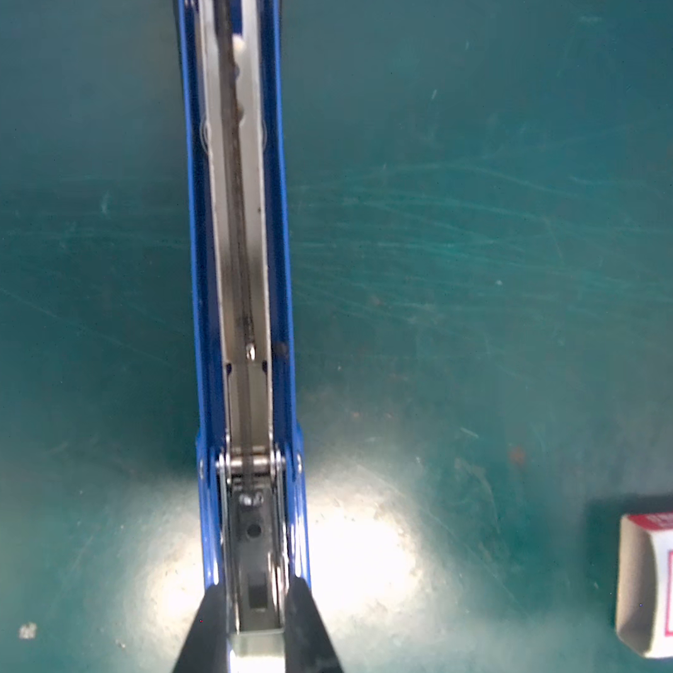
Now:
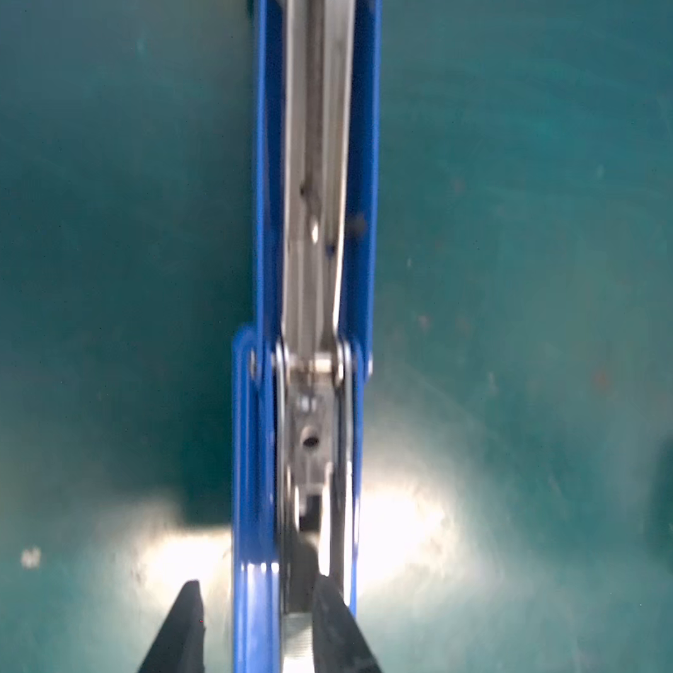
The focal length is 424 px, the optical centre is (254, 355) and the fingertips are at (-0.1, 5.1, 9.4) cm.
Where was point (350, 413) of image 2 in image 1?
[282, 509]
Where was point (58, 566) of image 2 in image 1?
[51, 638]
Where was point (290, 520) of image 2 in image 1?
[242, 600]
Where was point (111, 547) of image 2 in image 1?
[96, 620]
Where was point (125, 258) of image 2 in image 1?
[99, 377]
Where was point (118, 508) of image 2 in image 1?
[101, 587]
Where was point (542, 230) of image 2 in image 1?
[453, 334]
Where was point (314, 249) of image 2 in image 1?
[251, 367]
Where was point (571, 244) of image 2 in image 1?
[480, 345]
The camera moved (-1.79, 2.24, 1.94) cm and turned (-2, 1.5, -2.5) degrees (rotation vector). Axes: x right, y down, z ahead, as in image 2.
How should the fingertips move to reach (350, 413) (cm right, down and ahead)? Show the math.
In image 1: (282, 509)
Lens distortion: small
With the camera's turn undone = (282, 509) rotated by (2, -1.5, 2.5) degrees = (264, 493)
Parallax in x = 264 − 350 = -86 px
Pixels from centre = 264 − 254 = 10 px
Depth = (focal length × move right − pixels from centre × move ahead) ÷ parallax = (424 × (-1.79) − 10 × 1.94) ÷ (-86) = (-758.96 − 19.4) ÷ (-86) = -778.36 ÷ (-86) = 9.1 cm
Right of the camera = (x − centre x) × depth ÷ focal length = (350 − 254) × 9.1 ÷ 424 = 2.1 cm
Down from the camera = (y − centre y) × depth ÷ focal length = (413 − 355) × 9.1 ÷ 424 = 1.2 cm
From the fingertips = (right, down, depth) − fingertips = (2.1, 1.2, 9.1) − (-0.1, 5.1, 9.4) = (2.2, -3.9, -0.3) cm
Between the fingers? no
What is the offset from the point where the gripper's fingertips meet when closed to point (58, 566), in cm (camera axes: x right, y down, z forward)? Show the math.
In image 1: (51, 638)
Lens distortion: small, but non-square pixels can throw off triangulation
Depth by eye ≈ 12.0 cm
Right of the camera ≈ -5.5 cm
Down from the camera ≈ 5.5 cm
From the fingertips = (right, down, depth) − fingertips = (-5.5, 5.5, 12.0) − (-0.1, 5.1, 9.4) = (-5.4, 0.4, 2.6) cm
Between the fingers? no
